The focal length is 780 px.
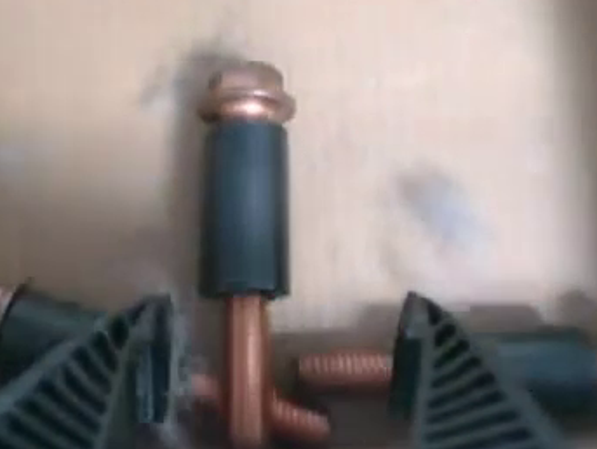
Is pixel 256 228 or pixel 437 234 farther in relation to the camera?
pixel 437 234

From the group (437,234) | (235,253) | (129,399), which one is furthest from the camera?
(437,234)

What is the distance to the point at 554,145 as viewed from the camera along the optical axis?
182 mm

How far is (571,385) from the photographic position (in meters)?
0.161

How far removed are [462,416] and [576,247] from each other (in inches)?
3.60

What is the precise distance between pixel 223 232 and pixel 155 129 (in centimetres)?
3.5

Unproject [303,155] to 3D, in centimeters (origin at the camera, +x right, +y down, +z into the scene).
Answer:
(0.1, -1.6, 17.8)

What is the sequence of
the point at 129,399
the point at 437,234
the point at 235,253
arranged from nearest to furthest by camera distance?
the point at 129,399
the point at 235,253
the point at 437,234

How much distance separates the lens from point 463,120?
0.181 meters

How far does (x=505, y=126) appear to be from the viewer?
0.596 feet

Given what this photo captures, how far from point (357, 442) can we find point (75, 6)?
11.6 centimetres

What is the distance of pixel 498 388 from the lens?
0.104m

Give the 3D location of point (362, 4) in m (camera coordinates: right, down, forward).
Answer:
(0.015, -0.052, 0.183)

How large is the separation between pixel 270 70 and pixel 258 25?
2.0 centimetres

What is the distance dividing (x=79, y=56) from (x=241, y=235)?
6.1 centimetres

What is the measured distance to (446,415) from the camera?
100 millimetres

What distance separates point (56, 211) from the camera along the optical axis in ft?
0.567

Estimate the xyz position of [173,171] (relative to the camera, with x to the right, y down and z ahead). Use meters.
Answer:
(-0.028, -0.012, 0.176)

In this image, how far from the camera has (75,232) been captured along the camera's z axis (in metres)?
0.172

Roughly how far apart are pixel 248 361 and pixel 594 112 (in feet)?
0.318

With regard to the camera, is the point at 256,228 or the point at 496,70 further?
the point at 496,70

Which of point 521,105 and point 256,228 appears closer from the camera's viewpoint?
point 256,228

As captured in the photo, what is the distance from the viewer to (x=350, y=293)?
17.4 cm
